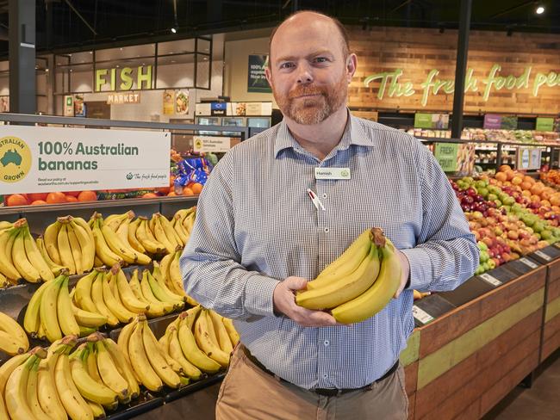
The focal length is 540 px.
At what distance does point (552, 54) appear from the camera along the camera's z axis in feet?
40.7

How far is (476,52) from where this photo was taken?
12250 mm

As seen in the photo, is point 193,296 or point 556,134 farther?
point 556,134

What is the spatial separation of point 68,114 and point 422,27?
1156cm

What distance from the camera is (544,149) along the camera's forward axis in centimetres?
1052

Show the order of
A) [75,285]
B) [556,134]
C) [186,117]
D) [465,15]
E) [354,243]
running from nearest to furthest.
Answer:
[354,243] < [75,285] < [465,15] < [556,134] < [186,117]

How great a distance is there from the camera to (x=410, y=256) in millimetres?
1440

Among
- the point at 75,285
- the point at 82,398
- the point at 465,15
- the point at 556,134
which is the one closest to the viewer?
the point at 82,398

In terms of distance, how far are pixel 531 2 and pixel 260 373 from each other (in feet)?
45.7

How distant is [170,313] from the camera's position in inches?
100

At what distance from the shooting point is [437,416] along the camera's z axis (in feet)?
9.59

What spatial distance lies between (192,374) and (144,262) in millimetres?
721

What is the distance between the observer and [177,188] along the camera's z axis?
3527mm

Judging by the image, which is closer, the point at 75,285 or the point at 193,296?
the point at 193,296

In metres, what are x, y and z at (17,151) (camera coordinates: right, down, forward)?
(-1.20, -0.27, 2.48)

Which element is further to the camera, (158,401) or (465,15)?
(465,15)

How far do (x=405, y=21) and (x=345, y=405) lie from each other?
12462 millimetres

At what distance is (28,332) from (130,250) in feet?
2.25

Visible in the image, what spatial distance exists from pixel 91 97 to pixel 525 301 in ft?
52.0

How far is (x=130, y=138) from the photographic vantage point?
295 cm

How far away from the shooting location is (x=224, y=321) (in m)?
2.61

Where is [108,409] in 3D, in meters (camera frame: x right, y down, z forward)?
(-0.63, 0.73, 2.00)

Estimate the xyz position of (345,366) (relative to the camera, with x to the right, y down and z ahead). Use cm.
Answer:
(18, 43, 148)
